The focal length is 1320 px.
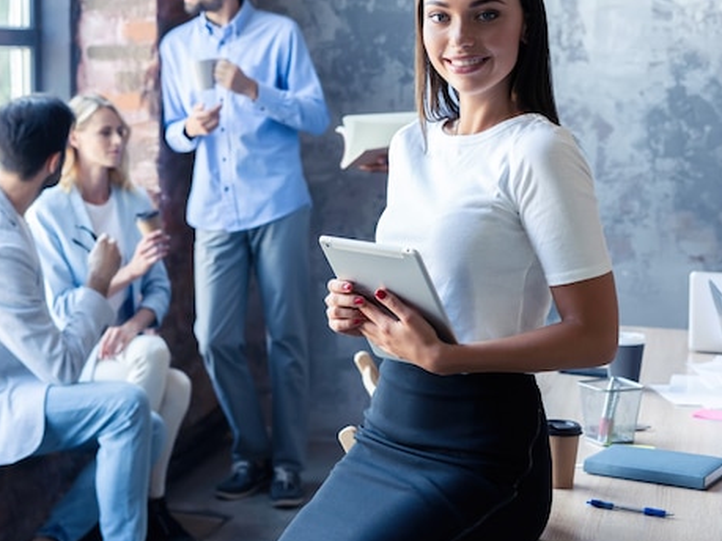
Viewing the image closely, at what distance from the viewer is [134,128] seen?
15.4 feet

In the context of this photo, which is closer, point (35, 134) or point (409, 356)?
point (409, 356)

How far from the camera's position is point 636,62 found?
4898 millimetres

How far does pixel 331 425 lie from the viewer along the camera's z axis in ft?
17.7

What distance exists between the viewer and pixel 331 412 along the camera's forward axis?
5.38 meters

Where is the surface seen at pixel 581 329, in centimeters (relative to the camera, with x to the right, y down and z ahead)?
(32, 9, 196)

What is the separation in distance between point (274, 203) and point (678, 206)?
152cm

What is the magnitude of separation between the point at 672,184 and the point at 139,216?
208 centimetres

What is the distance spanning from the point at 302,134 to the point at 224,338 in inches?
40.5

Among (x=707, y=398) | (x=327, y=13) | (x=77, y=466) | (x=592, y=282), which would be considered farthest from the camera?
(x=327, y=13)

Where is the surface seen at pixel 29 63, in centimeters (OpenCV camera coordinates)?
(-115, -71, 452)

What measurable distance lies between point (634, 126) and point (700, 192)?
13.4 inches

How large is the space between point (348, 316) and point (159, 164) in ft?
9.16

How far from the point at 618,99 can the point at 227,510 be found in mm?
2068

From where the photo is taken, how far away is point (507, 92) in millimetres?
2108

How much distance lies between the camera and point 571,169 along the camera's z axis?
195 centimetres

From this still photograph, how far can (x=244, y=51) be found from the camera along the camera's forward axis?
4602mm

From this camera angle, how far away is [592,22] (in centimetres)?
491

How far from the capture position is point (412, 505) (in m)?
1.89

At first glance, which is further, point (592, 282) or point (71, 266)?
point (71, 266)

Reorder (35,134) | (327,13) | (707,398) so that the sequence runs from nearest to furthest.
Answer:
(707,398)
(35,134)
(327,13)

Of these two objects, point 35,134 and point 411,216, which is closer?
point 411,216

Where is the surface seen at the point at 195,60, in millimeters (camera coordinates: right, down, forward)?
(-519, -660, 4130)
